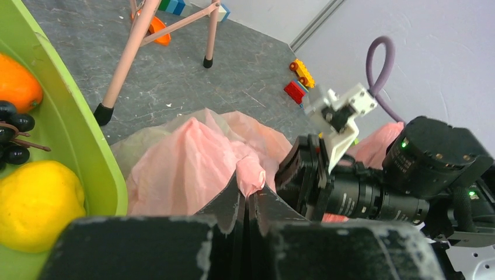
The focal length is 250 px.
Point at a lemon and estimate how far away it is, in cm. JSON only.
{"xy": [42, 193], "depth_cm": 19.2}
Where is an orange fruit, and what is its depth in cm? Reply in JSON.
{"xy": [21, 90], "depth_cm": 23.8}
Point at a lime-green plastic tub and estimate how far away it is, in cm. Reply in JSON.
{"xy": [68, 131], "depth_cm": 25.5}
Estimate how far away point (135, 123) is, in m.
0.359
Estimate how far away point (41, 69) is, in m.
0.256
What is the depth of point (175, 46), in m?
0.518
